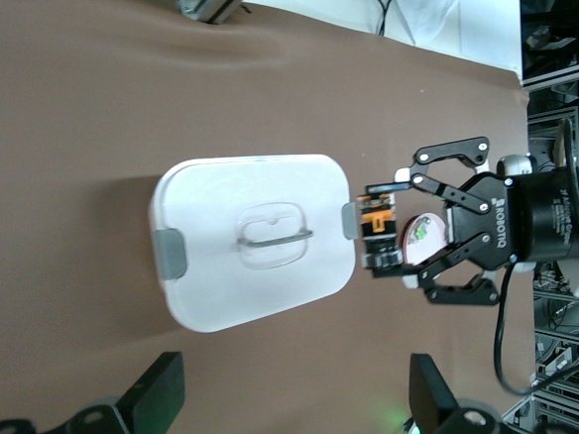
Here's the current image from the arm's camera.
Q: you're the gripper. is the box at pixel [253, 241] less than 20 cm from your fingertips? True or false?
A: false
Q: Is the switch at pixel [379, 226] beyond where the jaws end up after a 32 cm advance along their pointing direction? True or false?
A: false
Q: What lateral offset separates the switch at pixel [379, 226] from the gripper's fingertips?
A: 5.7 cm right
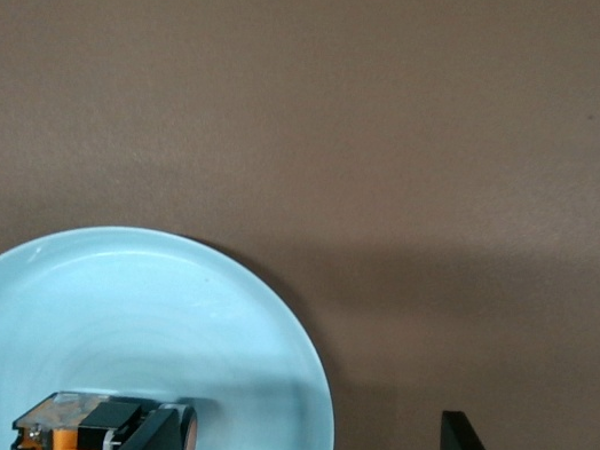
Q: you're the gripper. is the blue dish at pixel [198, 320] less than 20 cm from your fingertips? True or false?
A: true
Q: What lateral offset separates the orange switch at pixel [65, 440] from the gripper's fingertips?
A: 9.9 cm left
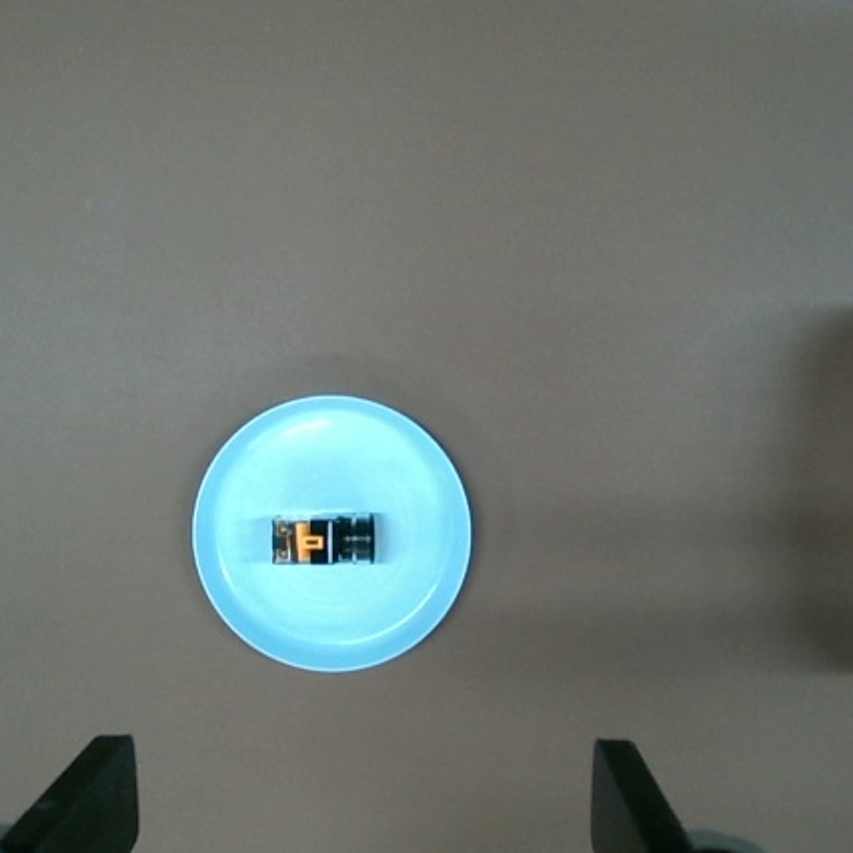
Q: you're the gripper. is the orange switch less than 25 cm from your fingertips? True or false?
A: false
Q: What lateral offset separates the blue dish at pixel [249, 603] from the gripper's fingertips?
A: 10.3 cm left
